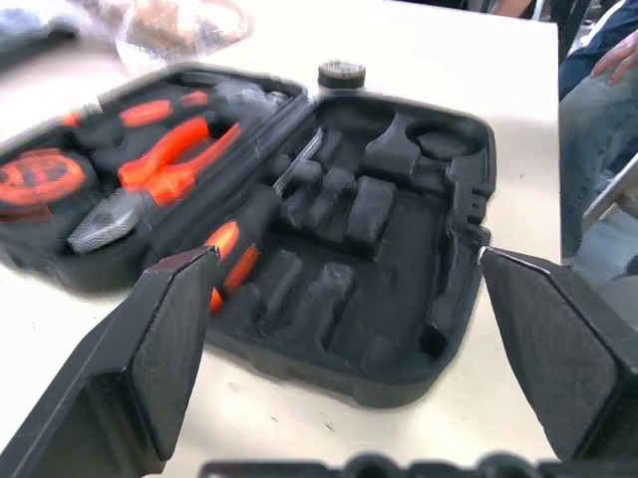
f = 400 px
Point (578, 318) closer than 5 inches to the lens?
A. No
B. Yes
B.
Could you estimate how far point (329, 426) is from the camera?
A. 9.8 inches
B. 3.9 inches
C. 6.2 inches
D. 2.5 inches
C.
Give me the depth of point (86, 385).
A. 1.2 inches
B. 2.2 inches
B.
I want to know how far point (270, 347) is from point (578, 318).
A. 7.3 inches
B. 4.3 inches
B.
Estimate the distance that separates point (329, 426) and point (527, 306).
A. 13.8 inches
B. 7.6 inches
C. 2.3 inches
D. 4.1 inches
D.
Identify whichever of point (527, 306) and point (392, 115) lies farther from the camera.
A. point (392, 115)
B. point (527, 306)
A.
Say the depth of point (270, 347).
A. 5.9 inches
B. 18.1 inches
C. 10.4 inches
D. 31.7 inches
A.
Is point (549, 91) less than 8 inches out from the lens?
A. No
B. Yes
A.
